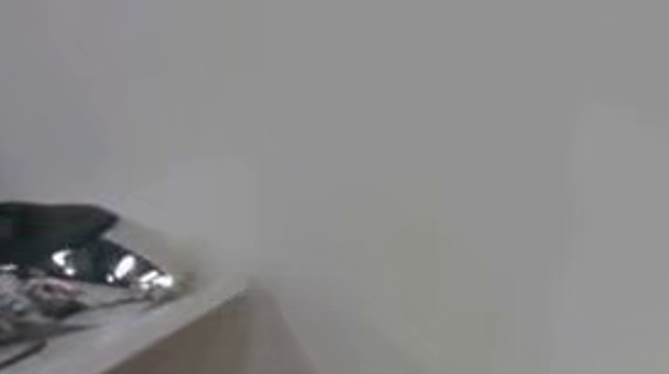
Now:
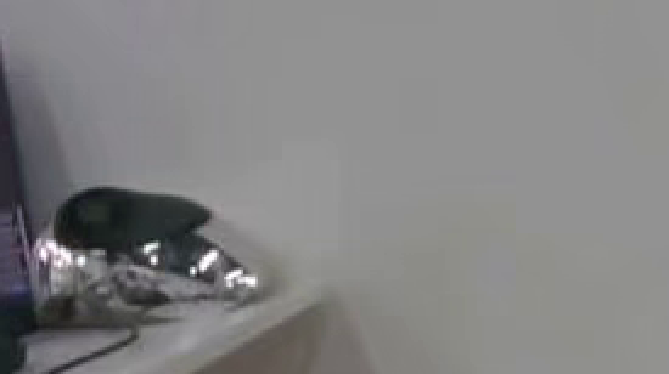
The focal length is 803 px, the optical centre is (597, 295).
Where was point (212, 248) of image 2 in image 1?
[127, 254]
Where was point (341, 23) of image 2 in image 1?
[228, 12]
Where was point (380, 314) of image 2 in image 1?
[306, 301]
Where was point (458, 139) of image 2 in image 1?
[360, 118]
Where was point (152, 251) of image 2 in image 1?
[64, 262]
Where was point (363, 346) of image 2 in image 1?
[293, 334]
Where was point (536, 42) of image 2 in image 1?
[425, 12]
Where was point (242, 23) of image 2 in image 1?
[128, 22]
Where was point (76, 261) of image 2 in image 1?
out of view
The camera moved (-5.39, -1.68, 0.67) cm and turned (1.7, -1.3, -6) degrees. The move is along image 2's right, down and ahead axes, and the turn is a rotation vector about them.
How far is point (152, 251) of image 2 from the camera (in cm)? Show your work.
Same point in image 1: (64, 262)
Lens distortion: too large to triangulate
Depth ~ 66.6 cm
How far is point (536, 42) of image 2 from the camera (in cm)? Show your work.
Same point in image 1: (425, 12)
Lens distortion: small
Without the rotation = (425, 12) rotated by (-1.7, 1.3, 6) degrees = (474, 24)
Disparity in x = 474 - 536 = -62 px
Pixels from centre = 474 - 597 = -123 px
Depth = (focal length * move right - pixels from centre * move ahead) / disparity = (803 * (-5.39) - (-123) * 0.67) / (-62) = (-4328.17 - (-82.41)) / (-62) = -4245.76 / (-62) = 68.5 cm
